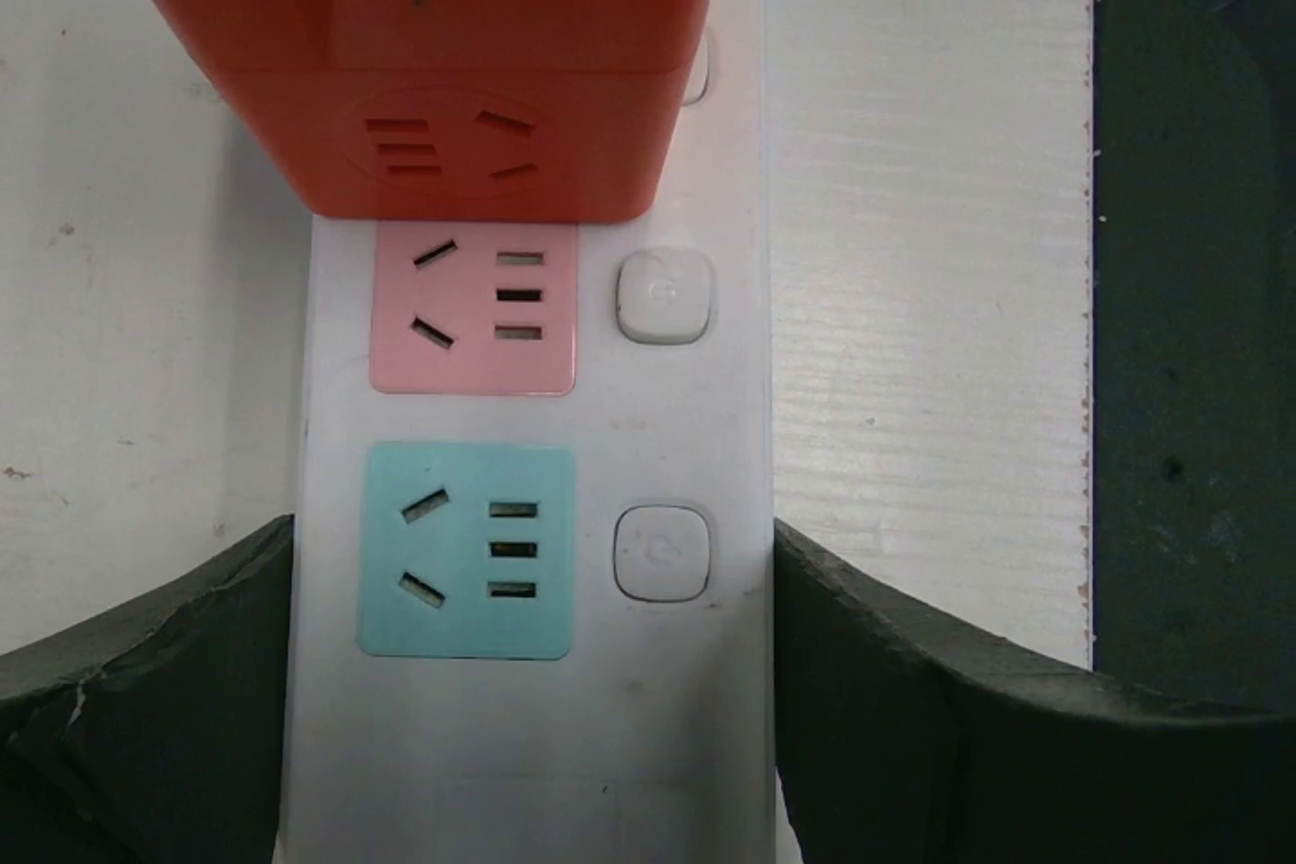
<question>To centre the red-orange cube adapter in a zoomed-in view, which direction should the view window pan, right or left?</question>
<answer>left</answer>
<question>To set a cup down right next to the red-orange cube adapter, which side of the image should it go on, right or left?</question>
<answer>left</answer>
